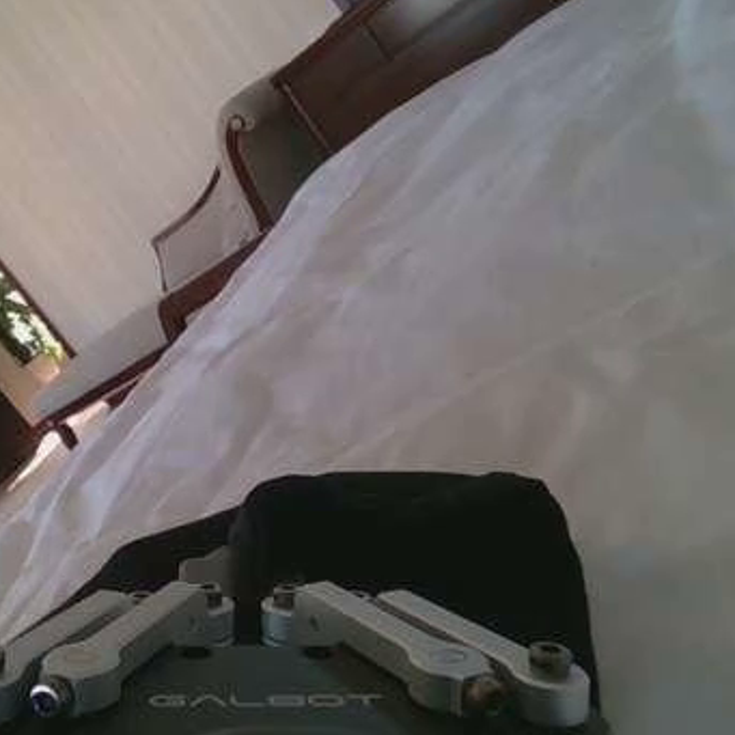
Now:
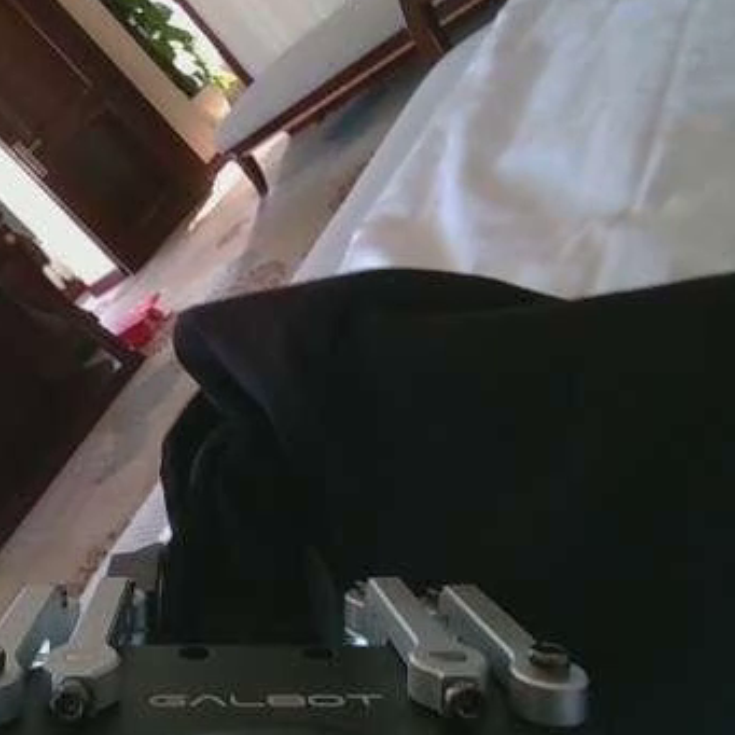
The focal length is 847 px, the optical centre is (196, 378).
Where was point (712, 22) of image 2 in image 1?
[189, 408]
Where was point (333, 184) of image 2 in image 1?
hidden
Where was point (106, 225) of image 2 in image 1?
out of view
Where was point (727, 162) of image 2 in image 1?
[139, 515]
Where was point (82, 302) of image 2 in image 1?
out of view
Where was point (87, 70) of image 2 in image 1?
out of view
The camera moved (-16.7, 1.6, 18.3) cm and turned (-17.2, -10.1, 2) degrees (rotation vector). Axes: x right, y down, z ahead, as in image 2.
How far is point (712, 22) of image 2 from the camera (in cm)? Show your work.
Match in image 1: (189, 408)
Lens distortion: small
With the camera's turn undone = (189, 408) rotated by (17.2, 10.1, -2) degrees = (340, 144)
Disparity in x = 340 - 712 = -372 px
Pixels from centre = 340 - 196 = 144 px
Depth = (focal length * move right - pixels from centre * move ahead) / disparity = (847 * (-16.7) - 144 * 18.3) / (-372) = (-14144.9 - 2635.2) / (-372) = -16780.1 / (-372) = 45.1 cm
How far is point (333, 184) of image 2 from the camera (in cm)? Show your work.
Match in image 1: hidden, so can't triangulate
Depth by eye ~ 328.4 cm
